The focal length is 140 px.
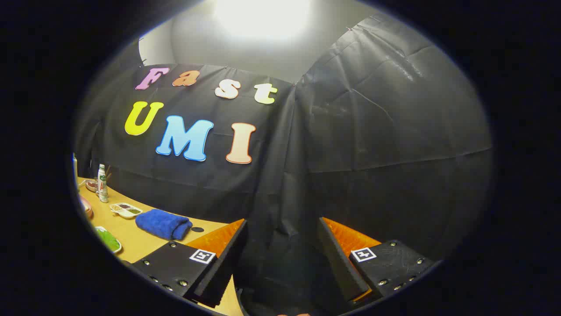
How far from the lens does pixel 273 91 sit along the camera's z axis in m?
0.655

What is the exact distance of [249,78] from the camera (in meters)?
0.626

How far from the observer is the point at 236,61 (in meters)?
0.556

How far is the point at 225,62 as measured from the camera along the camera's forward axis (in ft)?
1.843

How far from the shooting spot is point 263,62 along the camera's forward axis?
564mm

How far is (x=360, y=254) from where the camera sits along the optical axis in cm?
5.7
